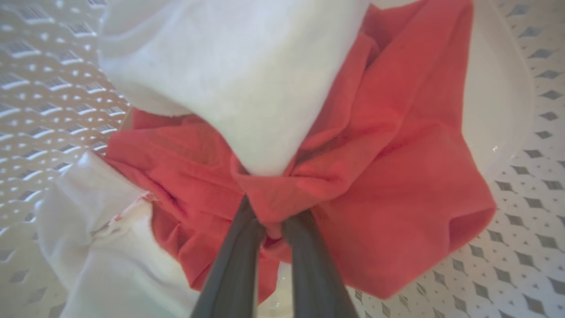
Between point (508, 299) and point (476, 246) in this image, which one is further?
point (476, 246)

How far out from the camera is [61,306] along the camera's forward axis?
0.376 feet

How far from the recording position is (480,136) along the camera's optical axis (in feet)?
0.396

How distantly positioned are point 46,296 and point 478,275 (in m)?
0.233

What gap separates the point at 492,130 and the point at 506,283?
80 millimetres

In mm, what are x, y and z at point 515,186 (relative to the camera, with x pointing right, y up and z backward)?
(126, -18, -109)

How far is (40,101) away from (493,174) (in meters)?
0.221

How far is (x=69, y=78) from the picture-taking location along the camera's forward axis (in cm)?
8.3

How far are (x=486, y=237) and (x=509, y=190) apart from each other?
0.028 meters

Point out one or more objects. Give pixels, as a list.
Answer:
- clothing (397,176)

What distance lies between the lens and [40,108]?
79mm

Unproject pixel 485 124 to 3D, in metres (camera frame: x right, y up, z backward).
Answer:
(0.118, 0.016, -0.120)

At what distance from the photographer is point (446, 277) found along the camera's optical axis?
117 mm

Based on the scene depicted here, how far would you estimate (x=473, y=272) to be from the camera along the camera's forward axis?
0.109 meters

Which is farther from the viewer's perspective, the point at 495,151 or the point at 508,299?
the point at 495,151

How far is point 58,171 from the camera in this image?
10.8 centimetres

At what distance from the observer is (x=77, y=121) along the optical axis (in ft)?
0.320
